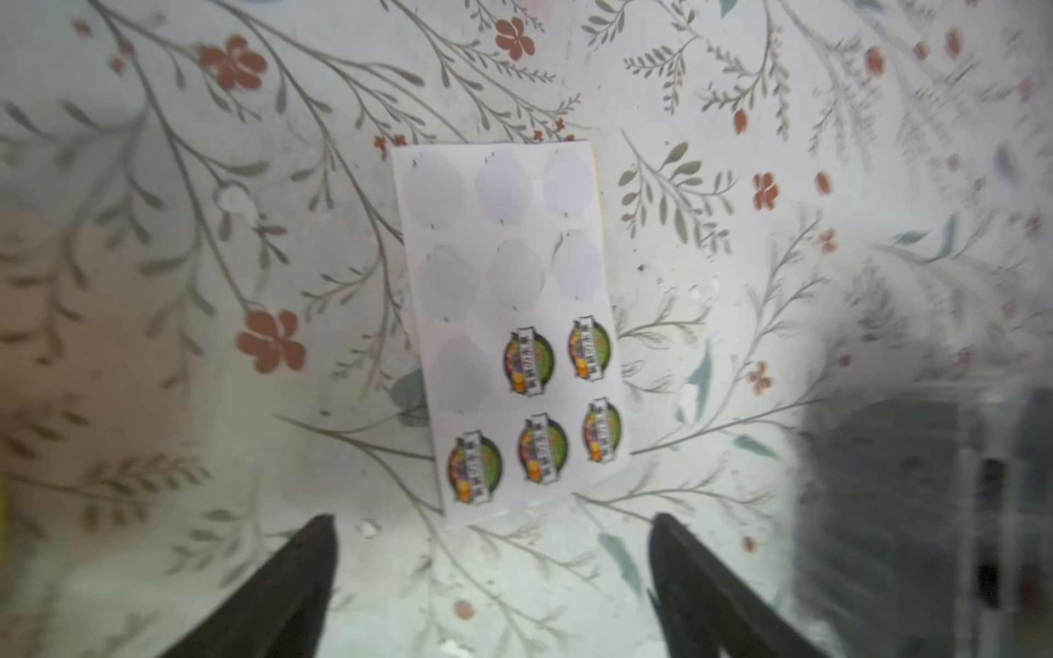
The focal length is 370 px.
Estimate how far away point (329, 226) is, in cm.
11.4
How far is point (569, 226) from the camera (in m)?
0.135
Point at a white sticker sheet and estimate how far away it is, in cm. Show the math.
Pixel: (507, 330)
Edge pixels: (416, 338), (610, 312)
Size in pixels = sqrt((610 - 416)^2 + (338 - 312)^2) = 196 px
True size ≈ 7.2 cm
Depth = focal length * true size / size in pixels = 370 * 7.2 / 196 = 13.6 cm
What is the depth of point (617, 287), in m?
0.141
